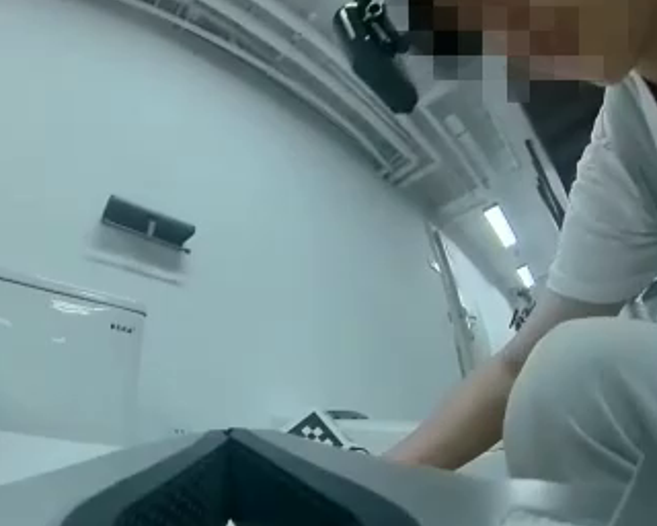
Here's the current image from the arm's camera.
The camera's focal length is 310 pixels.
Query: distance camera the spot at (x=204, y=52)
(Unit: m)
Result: ~1.71 m
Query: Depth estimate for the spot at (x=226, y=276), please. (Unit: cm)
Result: ~109 cm
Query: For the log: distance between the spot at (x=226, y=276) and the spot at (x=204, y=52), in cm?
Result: ~161 cm
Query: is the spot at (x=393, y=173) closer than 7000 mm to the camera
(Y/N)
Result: Y
